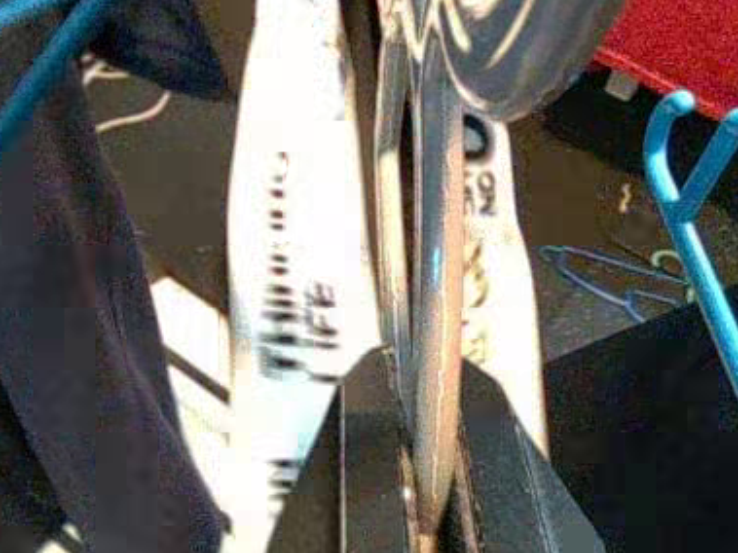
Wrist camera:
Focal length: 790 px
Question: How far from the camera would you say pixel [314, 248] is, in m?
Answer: Roughly 0.127 m.

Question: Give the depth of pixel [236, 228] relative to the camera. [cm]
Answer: 12.9 cm or so.

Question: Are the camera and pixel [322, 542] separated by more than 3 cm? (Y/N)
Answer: Y.

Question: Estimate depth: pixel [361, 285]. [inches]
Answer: Its depth is about 4.9 in.

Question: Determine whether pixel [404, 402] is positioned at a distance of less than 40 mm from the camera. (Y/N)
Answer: N.

